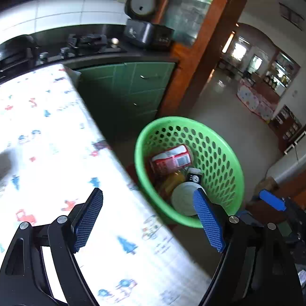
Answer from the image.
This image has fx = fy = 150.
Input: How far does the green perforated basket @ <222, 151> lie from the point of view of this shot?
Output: Depth: 36.3 cm.
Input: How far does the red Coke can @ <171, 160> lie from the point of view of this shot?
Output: Depth: 37.8 cm.
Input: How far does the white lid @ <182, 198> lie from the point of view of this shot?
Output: Depth: 37.5 cm.
